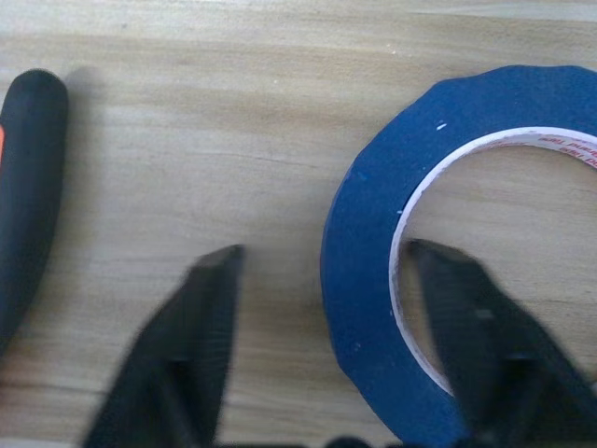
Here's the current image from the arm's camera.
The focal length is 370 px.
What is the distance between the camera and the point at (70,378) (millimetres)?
The camera is 106 mm from the point at (70,378).
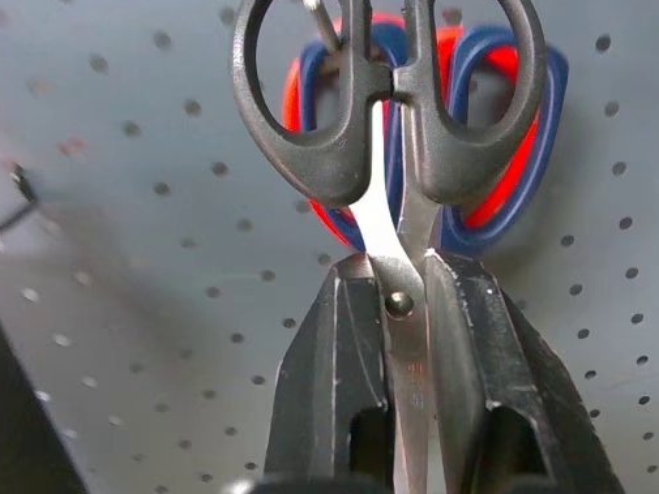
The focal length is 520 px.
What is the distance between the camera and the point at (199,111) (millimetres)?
The camera is 194 mm from the point at (199,111).
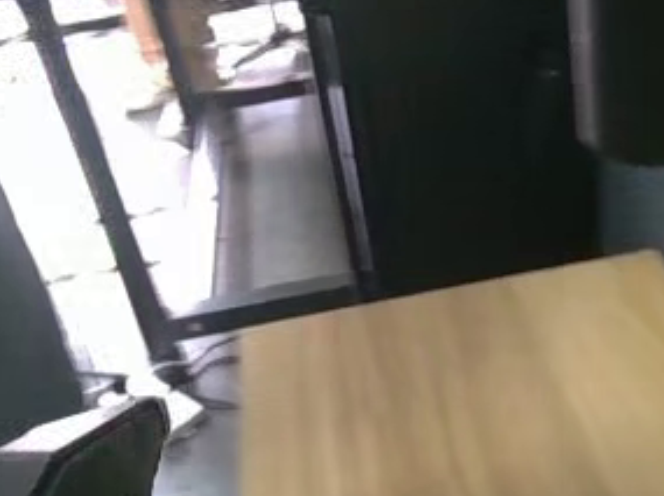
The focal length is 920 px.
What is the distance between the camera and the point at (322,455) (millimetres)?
The camera is 484 mm from the point at (322,455).
